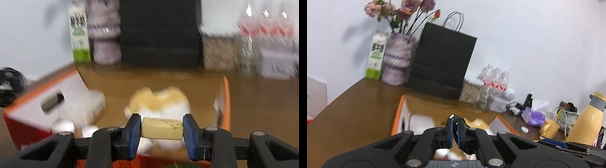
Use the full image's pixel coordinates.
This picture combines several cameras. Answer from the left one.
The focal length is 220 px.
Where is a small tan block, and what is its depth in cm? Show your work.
Location: (161, 128)
Endpoints: (161, 139), (163, 118)
Span in pixels = √((163 − 161)² + (139 − 118)²) = 21 px
Physical span ≈ 1.3 cm
Depth = focal length × physical span / span in pixels = 220 × 1.3 / 21 = 13.6 cm
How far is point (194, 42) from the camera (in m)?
0.643
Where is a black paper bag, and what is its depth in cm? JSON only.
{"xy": [159, 13], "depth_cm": 65.4}
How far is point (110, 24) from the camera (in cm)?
71.4
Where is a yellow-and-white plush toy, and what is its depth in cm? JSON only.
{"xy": [158, 99], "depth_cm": 36.9}
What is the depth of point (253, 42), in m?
0.614
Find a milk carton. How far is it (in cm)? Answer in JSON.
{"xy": [79, 34], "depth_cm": 77.4}
